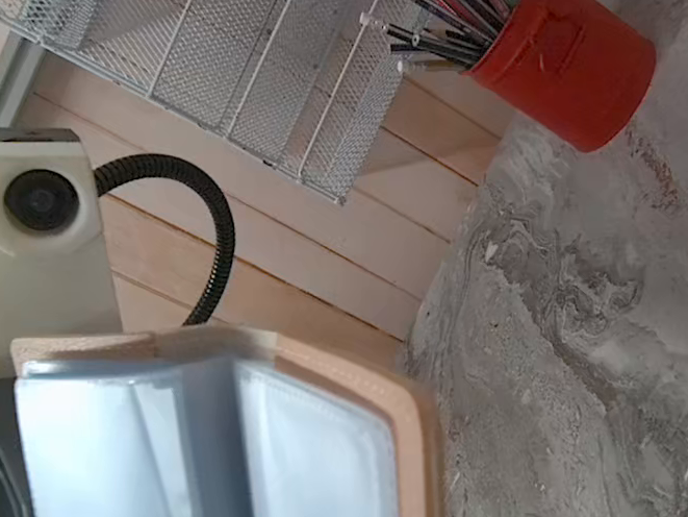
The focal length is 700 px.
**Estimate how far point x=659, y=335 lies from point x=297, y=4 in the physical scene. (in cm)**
41.1 cm

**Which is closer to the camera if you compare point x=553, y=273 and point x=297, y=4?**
point x=553, y=273

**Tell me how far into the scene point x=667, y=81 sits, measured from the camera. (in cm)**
46.5 cm

